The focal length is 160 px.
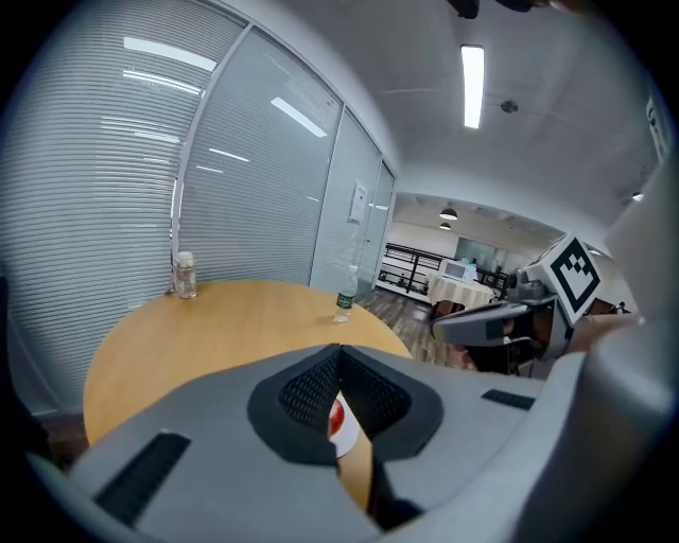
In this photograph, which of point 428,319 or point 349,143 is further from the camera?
point 428,319

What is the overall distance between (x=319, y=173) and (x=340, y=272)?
1.157 m

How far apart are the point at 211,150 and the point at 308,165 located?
0.707m

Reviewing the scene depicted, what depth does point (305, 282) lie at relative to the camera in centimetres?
147.4

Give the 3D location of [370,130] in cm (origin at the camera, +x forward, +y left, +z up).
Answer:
(164.8, -39.4, 178.6)

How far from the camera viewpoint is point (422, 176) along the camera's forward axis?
110.61 inches

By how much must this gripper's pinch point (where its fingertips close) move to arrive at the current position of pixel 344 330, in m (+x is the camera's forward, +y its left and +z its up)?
(0.450, -0.008, -0.165)

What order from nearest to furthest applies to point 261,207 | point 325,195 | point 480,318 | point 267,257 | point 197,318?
point 480,318 < point 197,318 < point 261,207 < point 267,257 < point 325,195

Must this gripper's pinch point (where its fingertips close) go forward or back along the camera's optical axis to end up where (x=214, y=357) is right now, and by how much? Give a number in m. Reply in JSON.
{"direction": "forward", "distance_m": 0.199}

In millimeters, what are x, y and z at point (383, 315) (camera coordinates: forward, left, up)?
(2300, -650, -678)

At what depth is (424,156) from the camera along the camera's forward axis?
274.2cm

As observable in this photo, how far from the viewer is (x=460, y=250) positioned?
4.075 metres

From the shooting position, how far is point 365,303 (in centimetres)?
260.3

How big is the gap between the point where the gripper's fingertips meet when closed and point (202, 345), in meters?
0.463

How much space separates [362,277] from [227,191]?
2338 millimetres

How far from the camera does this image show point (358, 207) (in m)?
1.932

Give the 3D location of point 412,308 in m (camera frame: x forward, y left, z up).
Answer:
(2.784, -1.339, -0.703)

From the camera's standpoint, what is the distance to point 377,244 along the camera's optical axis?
9.700 ft

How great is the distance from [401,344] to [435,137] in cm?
417.5

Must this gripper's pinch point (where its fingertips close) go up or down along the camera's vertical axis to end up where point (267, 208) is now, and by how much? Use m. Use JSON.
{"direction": "up", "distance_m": 0.455}

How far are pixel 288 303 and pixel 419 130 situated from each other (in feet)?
14.169

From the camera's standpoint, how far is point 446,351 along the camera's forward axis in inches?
63.15

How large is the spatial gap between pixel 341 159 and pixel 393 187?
1.991 metres

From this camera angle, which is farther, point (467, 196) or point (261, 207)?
point (467, 196)

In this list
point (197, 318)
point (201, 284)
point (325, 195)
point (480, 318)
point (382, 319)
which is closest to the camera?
point (480, 318)

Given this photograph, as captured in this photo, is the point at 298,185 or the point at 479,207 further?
the point at 479,207

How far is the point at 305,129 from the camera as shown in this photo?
0.946 meters
